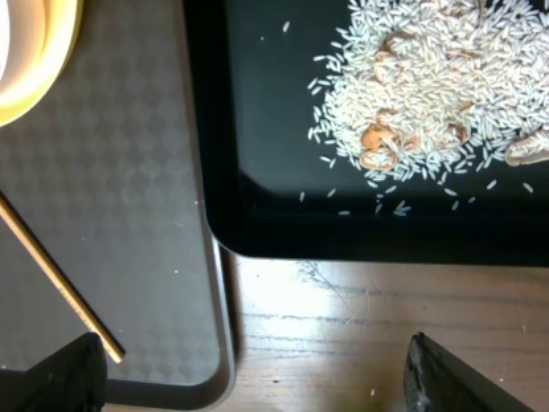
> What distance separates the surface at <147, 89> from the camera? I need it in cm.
25 centimetres
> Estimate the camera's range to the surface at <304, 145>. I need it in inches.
10 inches
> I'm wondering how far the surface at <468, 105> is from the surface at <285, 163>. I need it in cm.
10 centimetres
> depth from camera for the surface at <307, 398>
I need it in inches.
12 inches
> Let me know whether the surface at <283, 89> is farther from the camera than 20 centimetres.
yes
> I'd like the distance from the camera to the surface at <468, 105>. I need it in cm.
22 centimetres
